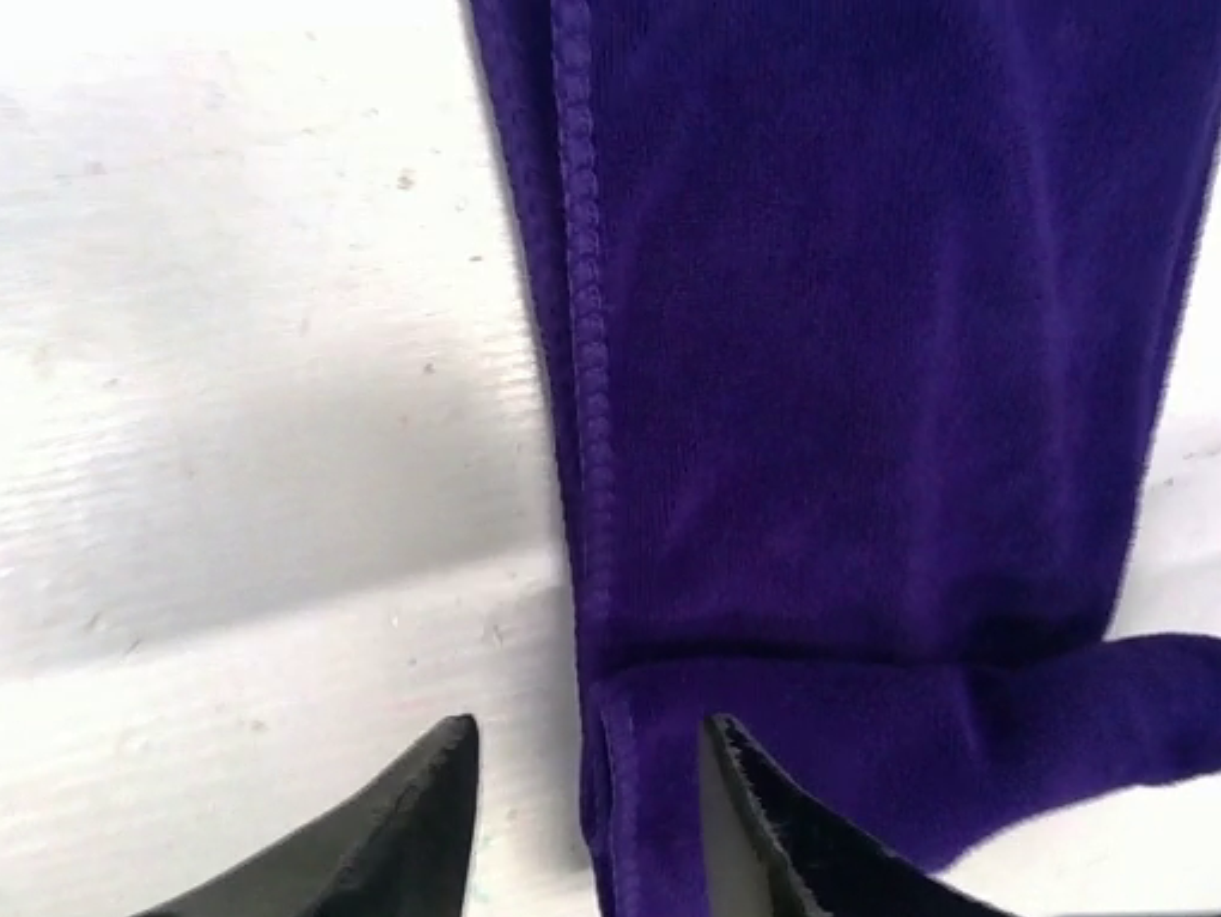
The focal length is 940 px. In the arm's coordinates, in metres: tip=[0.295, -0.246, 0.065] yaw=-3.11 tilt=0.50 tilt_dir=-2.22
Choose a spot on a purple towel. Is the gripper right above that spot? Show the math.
Purple towel: pixel (858, 243)
Spot straight below the gripper: (518, 589)
Error right in the image ≈ 0.066 m
Error up in the image ≈ 0.067 m
Image right, in the arm's axes = (cos(yaw), sin(yaw)) = (cos(-3.11), sin(-3.11)) = (-1.000, -0.032)
Image up, in the arm's axes = (-sin(yaw), cos(yaw)) = (0.032, -1.000)
Move = error right × image right + error up × image up = 0.066 × (-1.000, -0.032) + 0.067 × (0.032, -1.000) = (-0.064, -0.069) m
New position = tip + move = (0.295, -0.246) + (-0.064, -0.069) = (0.231, -0.315) m
Length of the move = √((-0.064)² + (-0.069)²) = 0.094 m
Lined up (within 0.02 m)? 0.094 ≥ 0.02, so no
